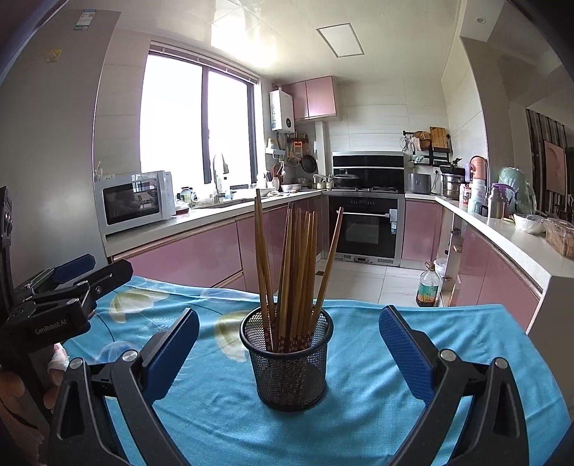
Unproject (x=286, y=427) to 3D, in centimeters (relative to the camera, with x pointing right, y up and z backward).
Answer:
(-0.1, -19.7, -16.0)

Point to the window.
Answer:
(194,135)

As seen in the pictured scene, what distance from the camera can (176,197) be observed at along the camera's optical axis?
4.998ft

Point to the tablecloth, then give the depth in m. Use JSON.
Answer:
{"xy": [376, 413], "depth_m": 0.162}

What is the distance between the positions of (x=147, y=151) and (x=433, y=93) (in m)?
3.142

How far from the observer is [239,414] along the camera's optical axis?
177 millimetres

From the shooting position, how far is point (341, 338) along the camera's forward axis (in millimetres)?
296

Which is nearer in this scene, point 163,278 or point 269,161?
point 163,278

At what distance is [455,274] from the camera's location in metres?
1.274

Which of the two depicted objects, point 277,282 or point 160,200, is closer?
point 160,200

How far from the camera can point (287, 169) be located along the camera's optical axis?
107.90 inches

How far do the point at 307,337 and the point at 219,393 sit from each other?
0.441ft

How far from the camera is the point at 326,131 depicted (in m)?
2.740

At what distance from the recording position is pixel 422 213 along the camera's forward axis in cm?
192.0

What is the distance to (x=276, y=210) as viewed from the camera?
1.632 meters

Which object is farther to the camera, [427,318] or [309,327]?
[427,318]

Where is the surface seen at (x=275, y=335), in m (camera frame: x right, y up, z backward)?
(-0.013, -0.110, -0.220)

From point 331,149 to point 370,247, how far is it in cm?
140.1

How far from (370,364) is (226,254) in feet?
3.475
